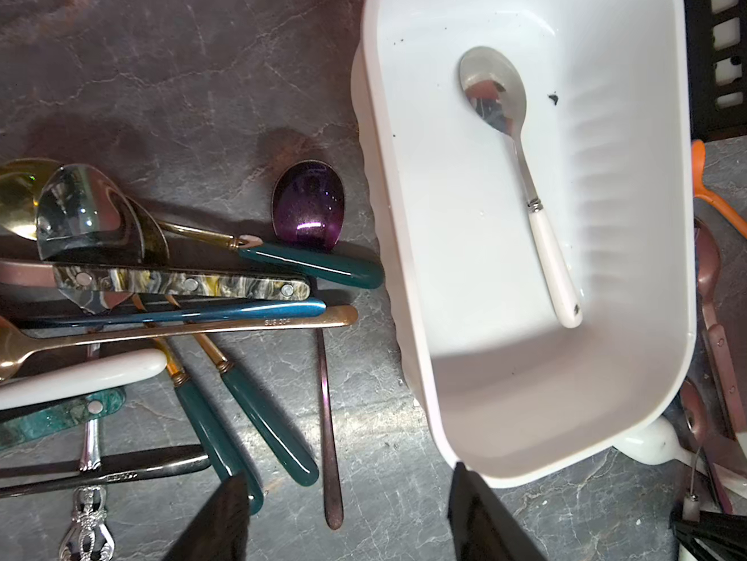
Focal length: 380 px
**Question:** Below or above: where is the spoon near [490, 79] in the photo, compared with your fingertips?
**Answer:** above

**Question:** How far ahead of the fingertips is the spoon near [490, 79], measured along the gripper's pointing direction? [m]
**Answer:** 0.186 m

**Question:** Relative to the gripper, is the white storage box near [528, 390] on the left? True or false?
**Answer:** false

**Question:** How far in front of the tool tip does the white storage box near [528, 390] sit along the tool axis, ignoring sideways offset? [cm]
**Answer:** 13.1 cm

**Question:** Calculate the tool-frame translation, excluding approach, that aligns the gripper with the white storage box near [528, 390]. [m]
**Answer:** right by 0.116 m, then down by 0.090 m

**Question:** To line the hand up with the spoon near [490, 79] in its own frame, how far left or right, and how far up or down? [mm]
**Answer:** right by 81 mm, then up by 82 mm

